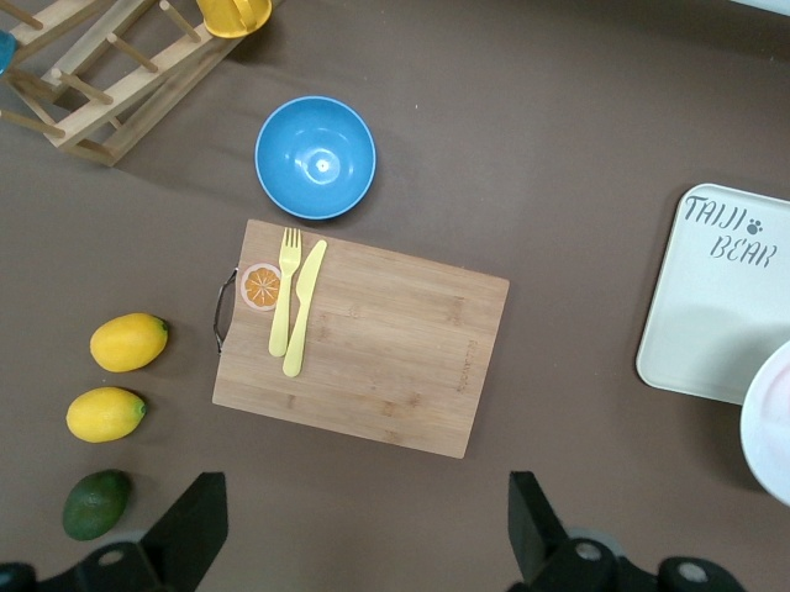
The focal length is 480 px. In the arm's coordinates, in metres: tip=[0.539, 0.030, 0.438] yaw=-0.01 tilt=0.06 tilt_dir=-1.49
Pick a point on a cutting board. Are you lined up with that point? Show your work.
Cutting board: at (401, 326)
Going straight down, the gripper lands at: (389, 302)
Error right in the picture ≈ 0.015 m
Error up in the picture ≈ -0.031 m
Picture right, in the arm's axes = (cos(yaw), sin(yaw)) = (cos(-0.01), sin(-0.01)) = (1.000, -0.010)
Picture up, in the arm's axes = (-sin(yaw), cos(yaw)) = (0.010, 1.000)
Move = error right · picture right + error up · picture up = 0.015 · (1.000, -0.010) + (-0.031) · (0.010, 1.000) = (0.015, -0.031) m
Goal = tip + move = (0.539, 0.030) + (0.015, -0.031) = (0.554, -0.001) m
Length of the move = √(0.015² + (-0.031)²) = 0.034 m
Lined up (within 0.02 m)? 0.034 ≥ 0.02, so no
